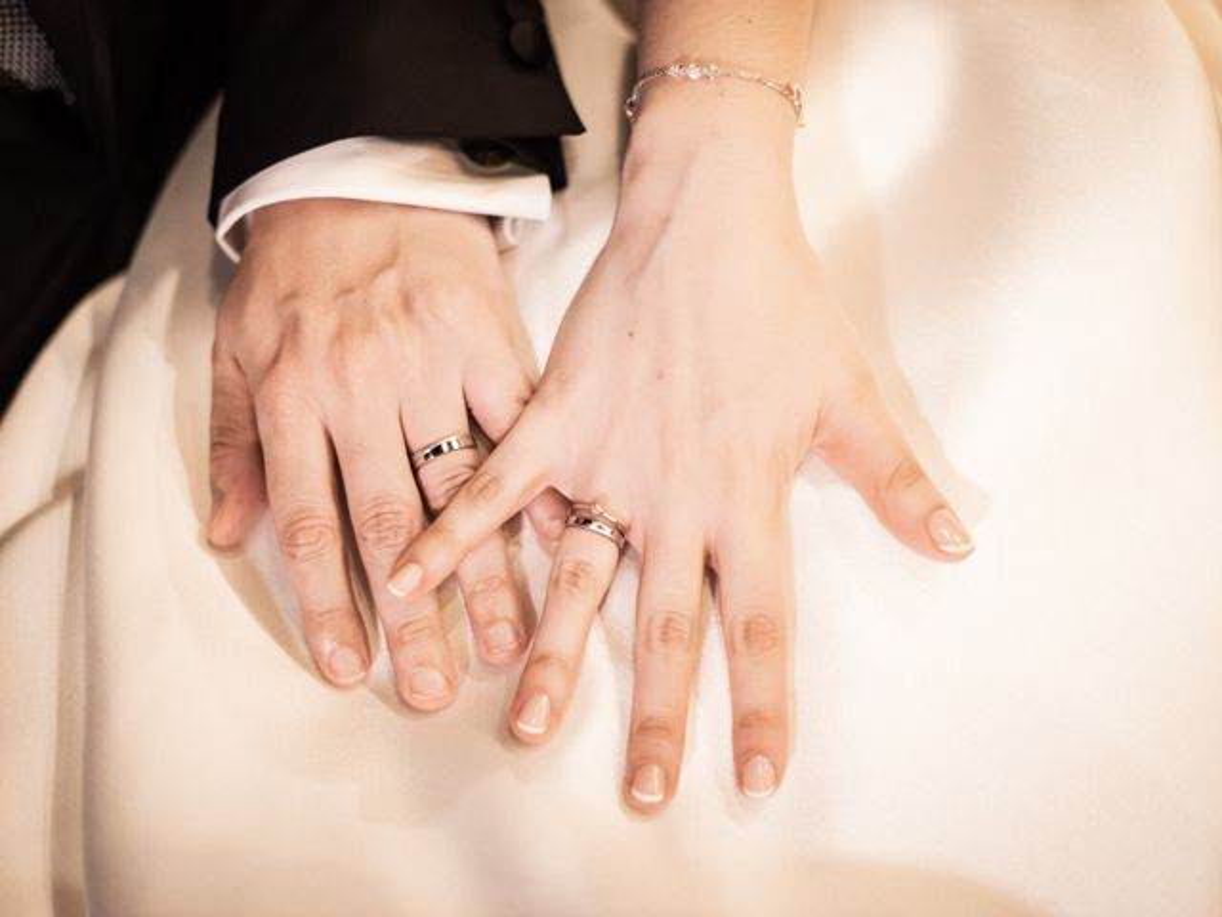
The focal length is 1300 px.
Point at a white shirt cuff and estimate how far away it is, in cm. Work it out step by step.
Position in the image: (388, 184)
Opposite edges: (224, 199), (548, 184)
Apparent size = sqrt((548 - 224)**2 + (199 - 184)**2) = 324 px
True size ~ 9.3 cm
Distance from the camera = focal length * true size / apparent size = 1300 * 9.3 / 324 = 37.3 cm
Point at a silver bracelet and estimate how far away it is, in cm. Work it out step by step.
Position in the image: (711, 75)
Opposite edges: (636, 81), (800, 86)
Apparent size = sqrt((800 - 636)**2 + (86 - 81)**2) = 164 px
True size ~ 4.6 cm
Distance from the camera = focal length * true size / apparent size = 1300 * 4.6 / 164 = 36.5 cm
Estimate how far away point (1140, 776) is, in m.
0.307
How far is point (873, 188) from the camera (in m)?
0.361
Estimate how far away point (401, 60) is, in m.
0.365
